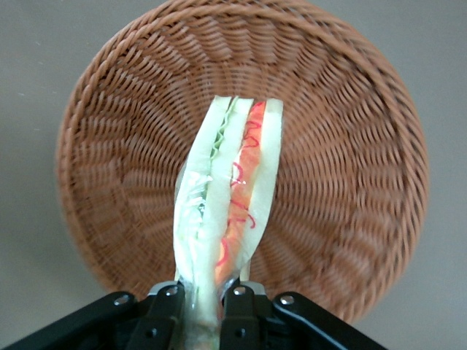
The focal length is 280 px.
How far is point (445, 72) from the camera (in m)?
0.235
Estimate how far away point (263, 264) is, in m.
0.278
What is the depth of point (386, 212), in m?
0.222
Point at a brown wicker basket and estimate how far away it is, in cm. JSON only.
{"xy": [339, 240], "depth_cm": 26.0}
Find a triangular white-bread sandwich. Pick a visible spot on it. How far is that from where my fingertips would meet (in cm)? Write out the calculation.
Where the fingertips would meet: at (214, 269), depth ≈ 16.3 cm
Triangular white-bread sandwich: at (228, 182), depth ≈ 14.2 cm
Ahead = object depth - fingertip depth = 14.2 - 16.3 = -2.1 cm
Right of the fingertips ≈ 0.8 cm
Down from the fingertips ≈ -5.0 cm
Distance = sqrt(ahead^2 + right^2 + down^2) = sqrt((-2.1)^2 + 0.8^2 + (-5.0)^2) = 5.5 cm
